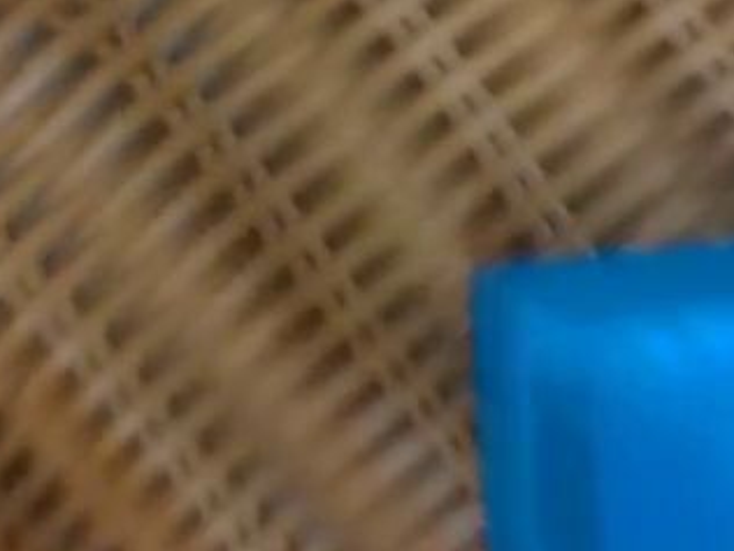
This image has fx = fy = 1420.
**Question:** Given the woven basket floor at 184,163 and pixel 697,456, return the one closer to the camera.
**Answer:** pixel 697,456

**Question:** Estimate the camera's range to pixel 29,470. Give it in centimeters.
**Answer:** ~16.9 centimeters

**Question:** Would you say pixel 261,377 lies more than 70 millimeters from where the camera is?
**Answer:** yes

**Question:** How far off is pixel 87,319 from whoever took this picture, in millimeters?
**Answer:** ~167 millimeters

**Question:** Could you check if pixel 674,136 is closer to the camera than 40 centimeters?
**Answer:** yes

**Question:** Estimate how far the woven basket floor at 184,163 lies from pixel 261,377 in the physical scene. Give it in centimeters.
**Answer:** ~2.7 centimeters

